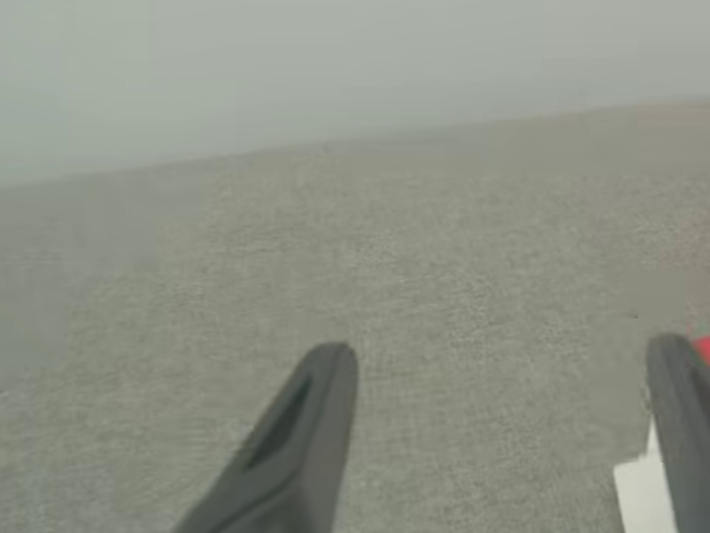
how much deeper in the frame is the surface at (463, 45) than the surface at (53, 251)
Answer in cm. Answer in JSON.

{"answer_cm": 20.6}

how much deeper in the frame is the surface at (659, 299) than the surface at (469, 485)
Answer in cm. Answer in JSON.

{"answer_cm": 5.1}

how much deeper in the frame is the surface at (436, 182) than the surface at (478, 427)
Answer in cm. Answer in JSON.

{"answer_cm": 13.3}

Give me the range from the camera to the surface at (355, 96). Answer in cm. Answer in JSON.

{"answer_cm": 60.0}

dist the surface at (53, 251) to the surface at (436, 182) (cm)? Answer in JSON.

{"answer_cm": 17.8}

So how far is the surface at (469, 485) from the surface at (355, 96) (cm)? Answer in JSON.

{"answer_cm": 42.5}

